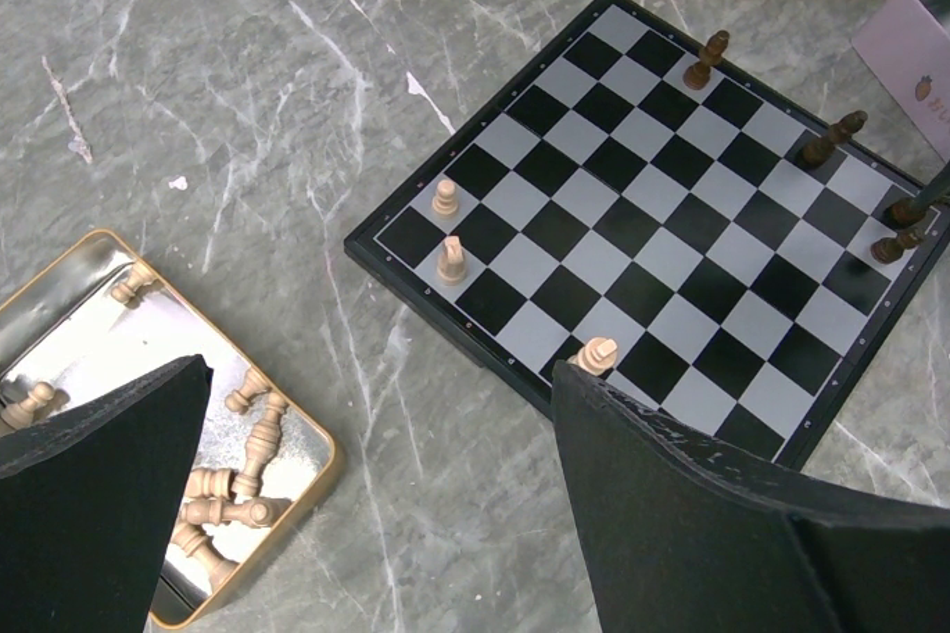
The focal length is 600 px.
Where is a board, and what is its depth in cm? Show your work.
Pixel: (655, 233)
Edge pixels: (468, 123), (856, 380)
Span in the image = sqrt((856 - 468)^2 + (380 - 123)^2) = 465 px
Real span ≈ 28.0 cm
Distance from the camera = focal length * real span / span in the image = 600 * 28.0 / 465 = 36.1 cm
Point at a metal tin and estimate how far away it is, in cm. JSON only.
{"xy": [67, 338], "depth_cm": 36.1}
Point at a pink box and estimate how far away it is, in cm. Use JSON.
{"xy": [924, 42], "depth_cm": 39.6}
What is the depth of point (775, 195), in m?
0.381
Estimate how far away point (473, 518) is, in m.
0.331
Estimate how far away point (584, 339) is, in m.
0.348
